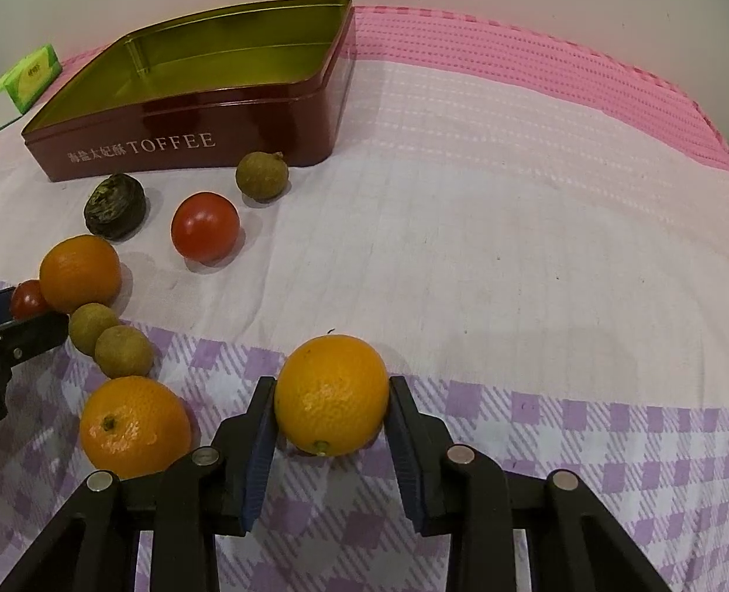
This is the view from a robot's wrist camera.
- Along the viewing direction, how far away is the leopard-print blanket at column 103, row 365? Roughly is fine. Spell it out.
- Can't see any leopard-print blanket.
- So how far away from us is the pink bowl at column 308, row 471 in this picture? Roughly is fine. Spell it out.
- Not in the image.
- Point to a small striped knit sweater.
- Can't see any small striped knit sweater.
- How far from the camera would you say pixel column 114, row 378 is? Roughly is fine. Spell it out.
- One hundred three millimetres.
